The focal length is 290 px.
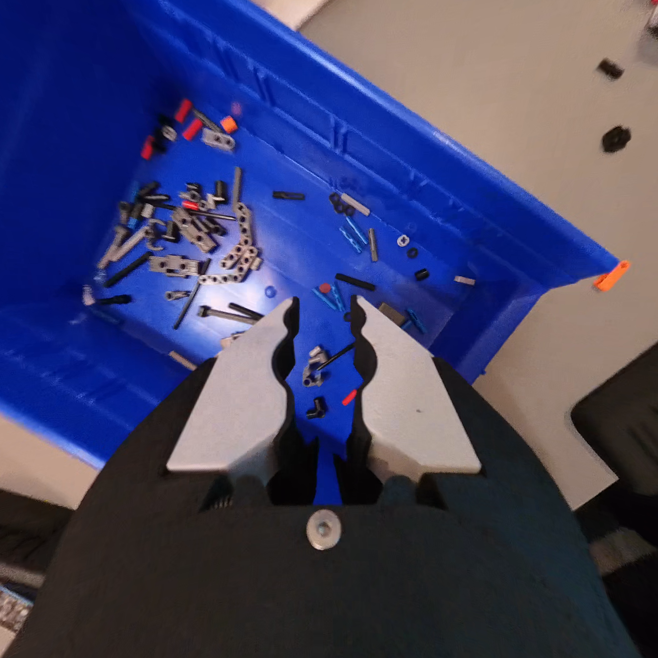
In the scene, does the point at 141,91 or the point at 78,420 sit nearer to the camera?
the point at 78,420

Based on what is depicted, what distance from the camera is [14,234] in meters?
0.17

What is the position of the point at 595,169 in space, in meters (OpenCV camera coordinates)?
(0.191, -0.114, 0.209)

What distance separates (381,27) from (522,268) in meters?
0.19

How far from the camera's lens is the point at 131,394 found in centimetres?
18.5

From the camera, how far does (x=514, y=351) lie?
23.3 cm

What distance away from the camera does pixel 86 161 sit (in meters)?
0.18

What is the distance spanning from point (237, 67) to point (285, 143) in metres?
0.05

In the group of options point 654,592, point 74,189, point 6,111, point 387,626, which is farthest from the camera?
point 654,592

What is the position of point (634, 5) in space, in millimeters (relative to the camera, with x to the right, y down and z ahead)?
(201, -213, 191)

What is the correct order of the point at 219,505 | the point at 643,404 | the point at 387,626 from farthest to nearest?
the point at 643,404, the point at 219,505, the point at 387,626

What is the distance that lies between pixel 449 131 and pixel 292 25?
0.423 feet

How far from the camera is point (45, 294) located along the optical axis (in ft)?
0.68

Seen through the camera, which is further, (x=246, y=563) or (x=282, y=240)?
(x=282, y=240)

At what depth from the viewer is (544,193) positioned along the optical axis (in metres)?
0.21

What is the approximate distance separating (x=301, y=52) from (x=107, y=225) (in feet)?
0.63

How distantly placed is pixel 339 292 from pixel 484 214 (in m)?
0.11

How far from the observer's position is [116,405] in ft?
0.57

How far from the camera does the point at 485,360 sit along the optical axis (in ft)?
0.60

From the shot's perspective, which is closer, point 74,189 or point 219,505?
point 219,505

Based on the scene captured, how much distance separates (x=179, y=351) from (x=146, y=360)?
0.03 m

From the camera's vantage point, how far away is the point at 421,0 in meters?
0.20

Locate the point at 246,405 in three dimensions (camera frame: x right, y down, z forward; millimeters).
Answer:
(-22, 20, 77)
